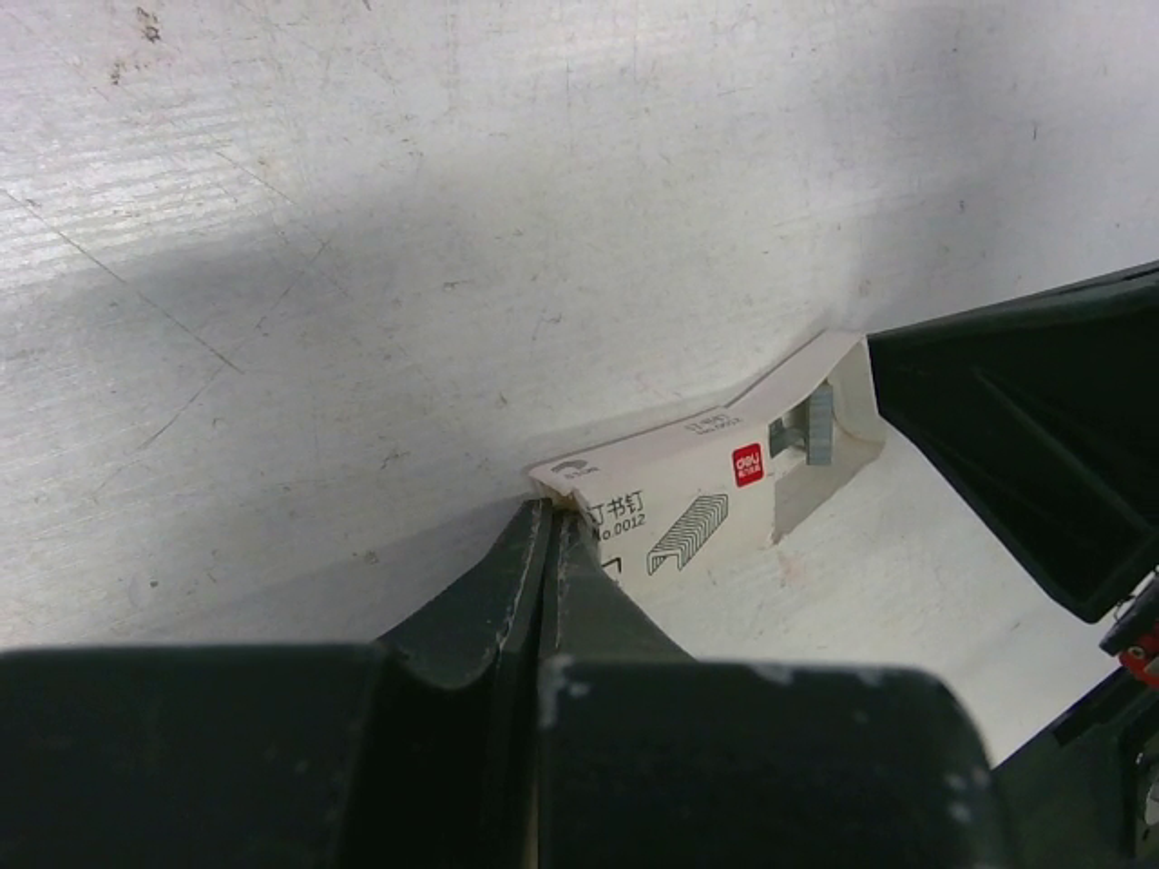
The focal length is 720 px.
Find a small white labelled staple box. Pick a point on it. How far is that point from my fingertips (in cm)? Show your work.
Where the fingertips would meet: at (551, 524), depth ≈ 14.9 cm
Small white labelled staple box: at (694, 493), depth ≈ 14.9 cm
Ahead = object depth - fingertip depth = 14.9 - 14.9 = 0.0 cm
Right of the fingertips ≈ 3.0 cm
Down from the fingertips ≈ -0.7 cm
Straight-line distance = sqrt(ahead^2 + right^2 + down^2) = sqrt(0.0^2 + 3.0^2 + (-0.7)^2) = 3.1 cm
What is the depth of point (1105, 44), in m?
0.22
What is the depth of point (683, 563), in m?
0.15
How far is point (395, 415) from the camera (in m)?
0.13
